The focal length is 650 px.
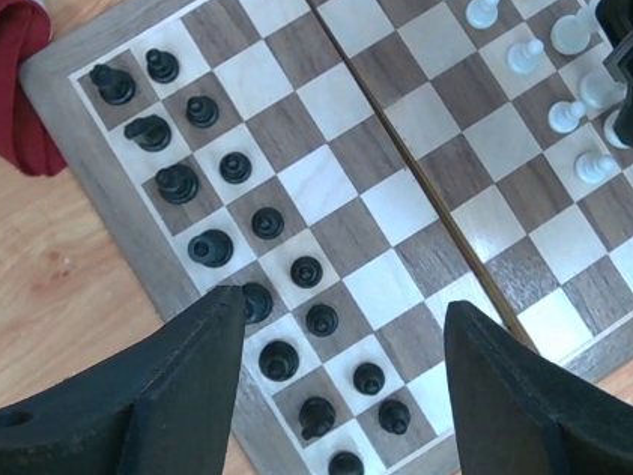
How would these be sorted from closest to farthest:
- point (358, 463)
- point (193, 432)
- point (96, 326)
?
point (193, 432), point (358, 463), point (96, 326)

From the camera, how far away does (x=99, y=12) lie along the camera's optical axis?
0.35 metres

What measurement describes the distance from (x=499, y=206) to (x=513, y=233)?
15 mm

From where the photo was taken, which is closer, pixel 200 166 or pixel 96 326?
pixel 200 166

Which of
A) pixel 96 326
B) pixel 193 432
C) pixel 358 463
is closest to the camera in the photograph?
pixel 193 432

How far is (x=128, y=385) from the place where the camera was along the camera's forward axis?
0.298ft

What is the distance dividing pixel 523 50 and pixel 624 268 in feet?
0.40

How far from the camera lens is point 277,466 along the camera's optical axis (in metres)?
0.32

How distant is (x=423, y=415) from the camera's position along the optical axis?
0.32 metres

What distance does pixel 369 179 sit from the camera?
323mm

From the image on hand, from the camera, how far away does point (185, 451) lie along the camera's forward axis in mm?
99

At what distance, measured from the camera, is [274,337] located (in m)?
0.32

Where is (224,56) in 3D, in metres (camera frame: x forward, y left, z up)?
(0.324, 0.045, 0.090)

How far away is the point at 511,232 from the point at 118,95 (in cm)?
20.5

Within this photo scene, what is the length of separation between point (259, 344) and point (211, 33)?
156 millimetres

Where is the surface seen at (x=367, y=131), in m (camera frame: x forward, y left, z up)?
(0.323, -0.026, 0.053)

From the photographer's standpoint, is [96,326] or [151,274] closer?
[151,274]

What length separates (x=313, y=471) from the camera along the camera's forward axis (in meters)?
0.32

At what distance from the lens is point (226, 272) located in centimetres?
32.3

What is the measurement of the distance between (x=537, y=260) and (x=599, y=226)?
0.04 metres

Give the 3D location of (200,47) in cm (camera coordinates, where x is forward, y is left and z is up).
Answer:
(32.5, 5.7, 9.5)

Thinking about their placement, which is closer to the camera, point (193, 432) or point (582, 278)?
point (193, 432)
